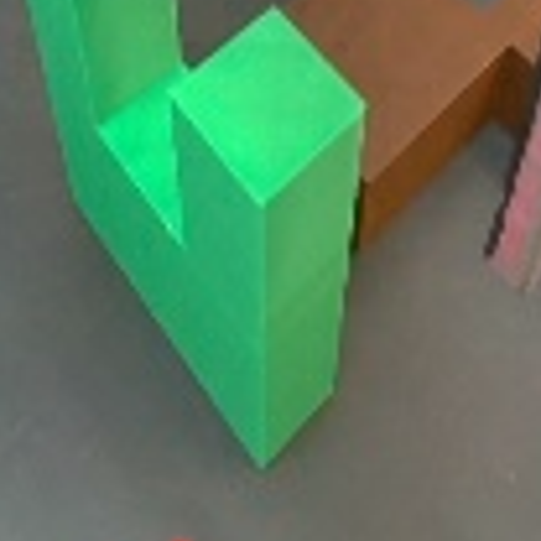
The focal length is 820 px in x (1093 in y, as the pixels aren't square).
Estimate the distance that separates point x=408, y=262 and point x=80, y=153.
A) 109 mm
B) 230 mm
A)

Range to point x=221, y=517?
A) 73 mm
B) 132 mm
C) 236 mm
C)

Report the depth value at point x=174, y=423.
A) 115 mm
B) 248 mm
B)

